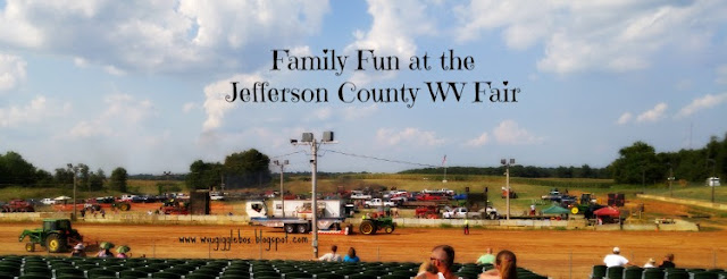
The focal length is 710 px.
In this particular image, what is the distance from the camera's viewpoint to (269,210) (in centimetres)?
6406

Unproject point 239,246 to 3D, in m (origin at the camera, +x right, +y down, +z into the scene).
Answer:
(-7.48, 6.45, 42.94)

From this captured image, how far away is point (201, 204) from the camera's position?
218 ft

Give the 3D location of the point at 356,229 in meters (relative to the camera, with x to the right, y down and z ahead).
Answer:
(-0.57, 6.95, 55.00)

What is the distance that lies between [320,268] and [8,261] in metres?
8.03

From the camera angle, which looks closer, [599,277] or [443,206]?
[599,277]

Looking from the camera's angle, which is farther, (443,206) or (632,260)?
(443,206)

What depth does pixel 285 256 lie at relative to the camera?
119 ft

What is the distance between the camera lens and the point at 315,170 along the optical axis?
35188 millimetres

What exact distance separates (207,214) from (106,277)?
53.7m

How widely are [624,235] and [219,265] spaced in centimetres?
3884

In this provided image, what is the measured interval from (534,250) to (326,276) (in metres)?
28.7

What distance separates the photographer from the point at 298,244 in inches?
1721

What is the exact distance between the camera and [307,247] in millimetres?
41875

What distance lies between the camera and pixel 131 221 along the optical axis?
61.2 metres

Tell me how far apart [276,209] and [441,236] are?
43.0ft

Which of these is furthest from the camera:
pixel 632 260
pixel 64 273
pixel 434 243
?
pixel 434 243

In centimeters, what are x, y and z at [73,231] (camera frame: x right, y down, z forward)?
(-1648, 526, 4056)

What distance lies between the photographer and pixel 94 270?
14.2 meters

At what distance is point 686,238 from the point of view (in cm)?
4800

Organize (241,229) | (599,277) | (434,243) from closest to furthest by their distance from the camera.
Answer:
(599,277), (434,243), (241,229)

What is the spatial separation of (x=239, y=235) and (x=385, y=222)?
10.5 metres
